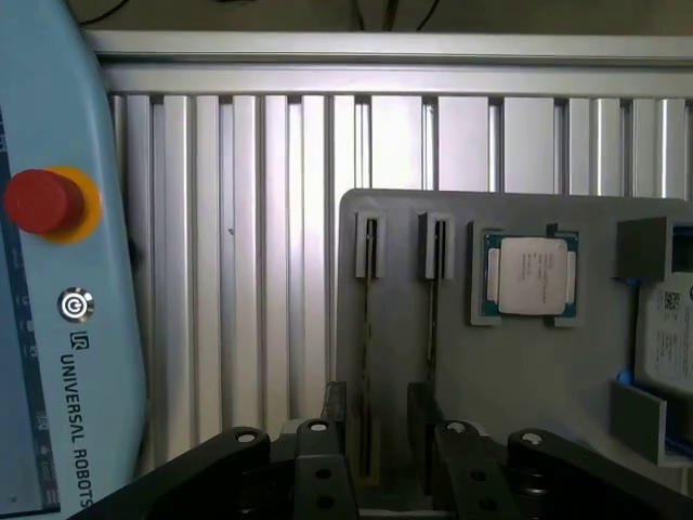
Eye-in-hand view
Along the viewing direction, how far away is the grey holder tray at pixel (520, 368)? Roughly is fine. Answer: 25 centimeters
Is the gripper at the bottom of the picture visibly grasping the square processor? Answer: No, the gripper is not grasping the square processor, which sits apart from the jaws.
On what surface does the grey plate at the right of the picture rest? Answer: The grey plate rests on a ribbed metallic tabletop.
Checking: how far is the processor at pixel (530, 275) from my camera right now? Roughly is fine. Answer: 23 centimeters
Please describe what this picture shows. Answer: The picture shows a black robotic gripper above a grey fixture holding computer components on a ribbed metal table, with a blue Universal Robots control pendant bearing a red button at the left.
